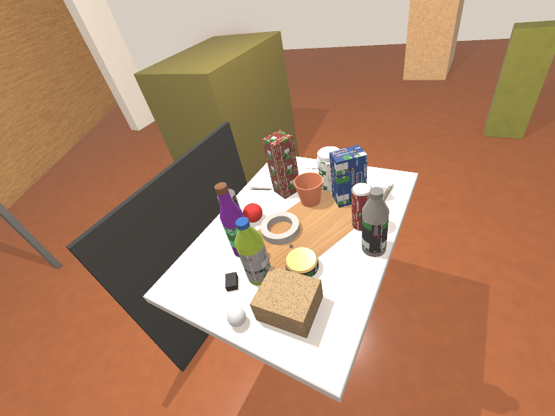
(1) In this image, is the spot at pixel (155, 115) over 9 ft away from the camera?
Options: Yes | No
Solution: No
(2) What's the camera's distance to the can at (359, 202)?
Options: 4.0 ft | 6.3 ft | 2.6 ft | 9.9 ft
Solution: 2.6 ft
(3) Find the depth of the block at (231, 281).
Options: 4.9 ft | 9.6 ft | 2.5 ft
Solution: 2.5 ft
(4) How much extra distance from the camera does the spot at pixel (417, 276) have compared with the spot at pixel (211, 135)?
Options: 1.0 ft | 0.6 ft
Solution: 1.0 ft
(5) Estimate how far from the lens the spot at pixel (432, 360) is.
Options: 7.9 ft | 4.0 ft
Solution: 4.0 ft
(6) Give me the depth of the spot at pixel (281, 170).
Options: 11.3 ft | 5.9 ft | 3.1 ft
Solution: 3.1 ft
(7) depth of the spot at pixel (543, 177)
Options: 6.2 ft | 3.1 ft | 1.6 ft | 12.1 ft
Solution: 6.2 ft
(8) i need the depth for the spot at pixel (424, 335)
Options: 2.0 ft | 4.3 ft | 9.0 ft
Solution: 4.3 ft
